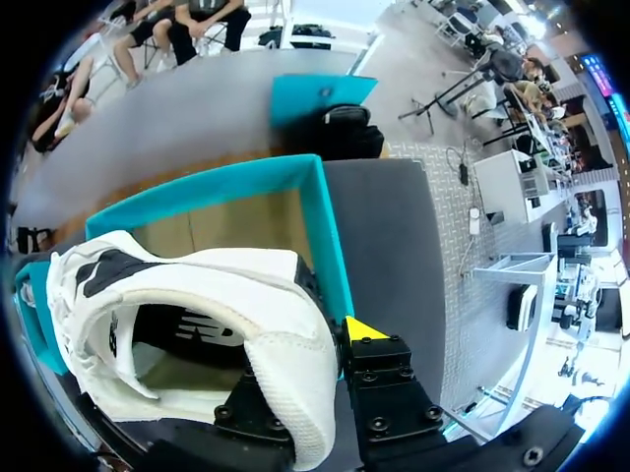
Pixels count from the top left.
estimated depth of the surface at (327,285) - 31.7 cm
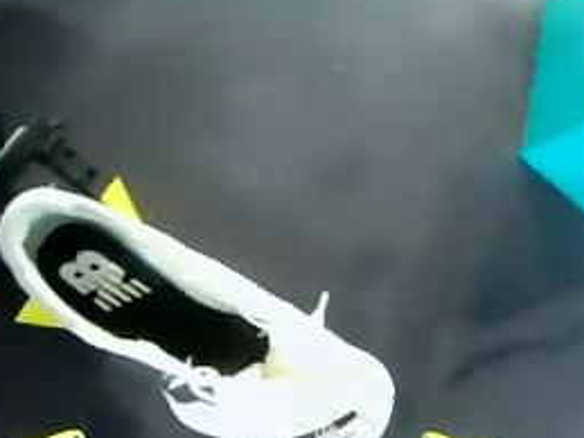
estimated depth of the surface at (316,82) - 42.3 cm
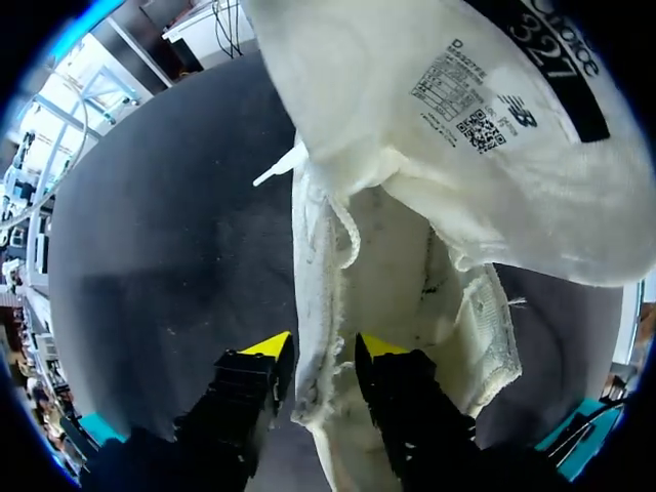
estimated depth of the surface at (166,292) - 16.6 cm
